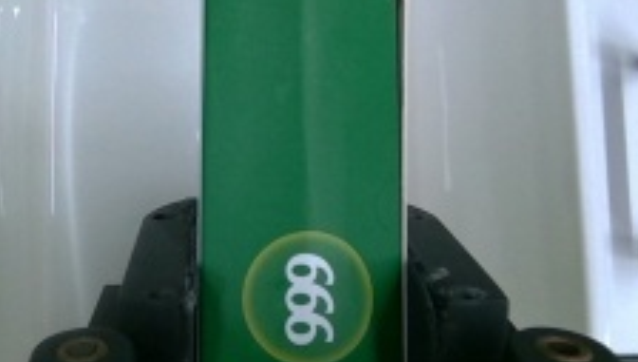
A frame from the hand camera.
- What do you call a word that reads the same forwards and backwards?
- It is called a palindrome.
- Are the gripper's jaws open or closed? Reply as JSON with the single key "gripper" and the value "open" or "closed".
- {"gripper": "open"}
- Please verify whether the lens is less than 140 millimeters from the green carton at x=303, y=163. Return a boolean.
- true
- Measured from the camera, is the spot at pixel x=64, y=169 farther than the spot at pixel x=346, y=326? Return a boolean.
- true
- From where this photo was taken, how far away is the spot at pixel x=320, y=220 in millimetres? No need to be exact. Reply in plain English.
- From the viewpoint of this photo, the spot at pixel x=320, y=220 is 85 millimeters away.
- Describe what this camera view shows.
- A green box-like item with a round, yellow-edged emblem sits between two black gripper jaws. The background is pale and blurry, with whitish surfaces on both sides.
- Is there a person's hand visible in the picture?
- No, none is visible.
